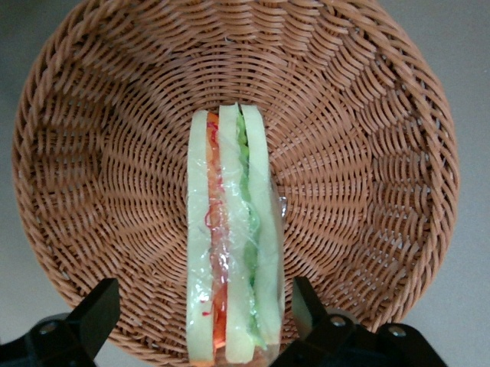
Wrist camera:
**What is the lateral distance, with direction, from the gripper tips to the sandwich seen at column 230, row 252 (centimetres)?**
right 0.3 centimetres

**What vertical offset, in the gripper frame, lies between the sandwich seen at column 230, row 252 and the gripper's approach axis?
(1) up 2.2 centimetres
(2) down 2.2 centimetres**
(1) up 2.2 centimetres

